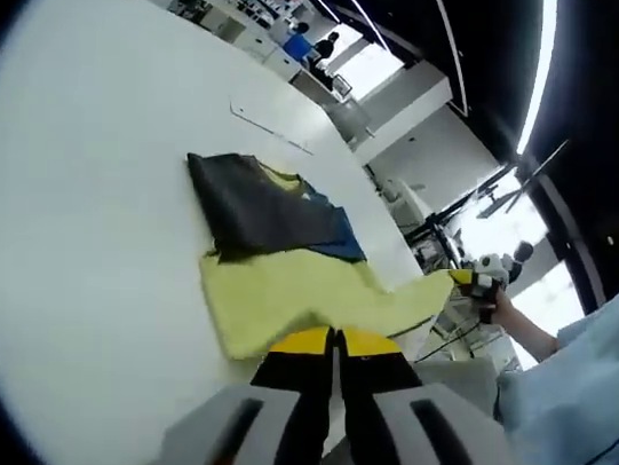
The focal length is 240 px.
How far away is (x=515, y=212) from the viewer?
11.112ft

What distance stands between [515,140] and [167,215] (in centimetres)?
490.0

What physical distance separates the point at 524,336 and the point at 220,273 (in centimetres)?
60.5

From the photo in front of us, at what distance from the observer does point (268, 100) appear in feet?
2.148

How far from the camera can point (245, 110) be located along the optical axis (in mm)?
496

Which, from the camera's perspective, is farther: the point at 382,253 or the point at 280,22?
the point at 280,22

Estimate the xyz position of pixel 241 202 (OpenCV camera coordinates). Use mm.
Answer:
(-88, -39, 304)

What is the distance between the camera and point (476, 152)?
13.178 ft

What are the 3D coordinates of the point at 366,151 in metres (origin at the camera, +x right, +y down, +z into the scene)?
(1.128, -1.620, 4.558)

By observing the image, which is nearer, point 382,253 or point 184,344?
point 184,344

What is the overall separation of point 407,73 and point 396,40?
123.4 centimetres

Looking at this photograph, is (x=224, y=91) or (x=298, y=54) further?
(x=298, y=54)

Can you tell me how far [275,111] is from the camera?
0.642 meters

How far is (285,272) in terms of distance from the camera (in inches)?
12.27

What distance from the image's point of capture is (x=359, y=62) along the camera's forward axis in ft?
16.483

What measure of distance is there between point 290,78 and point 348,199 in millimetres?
2246

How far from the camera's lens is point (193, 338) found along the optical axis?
0.578 ft
